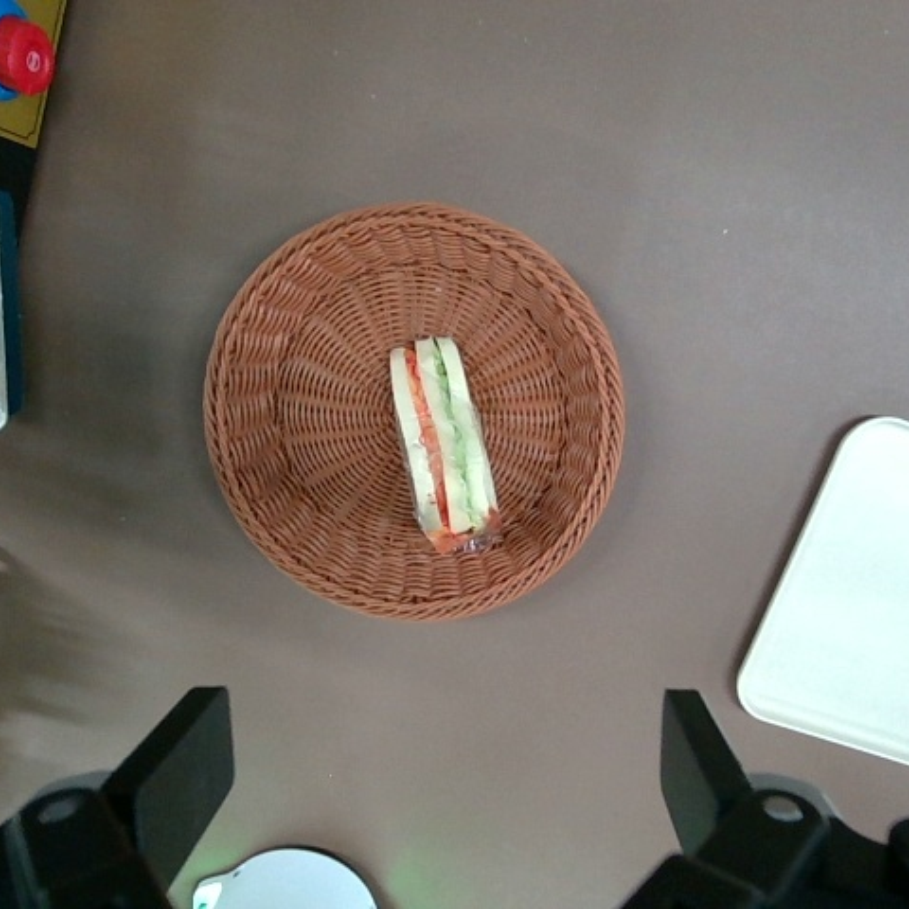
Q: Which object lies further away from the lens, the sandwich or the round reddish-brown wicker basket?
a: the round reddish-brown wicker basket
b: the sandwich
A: a
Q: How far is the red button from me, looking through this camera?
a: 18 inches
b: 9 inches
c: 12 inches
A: a
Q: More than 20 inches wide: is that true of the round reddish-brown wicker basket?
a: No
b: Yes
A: a
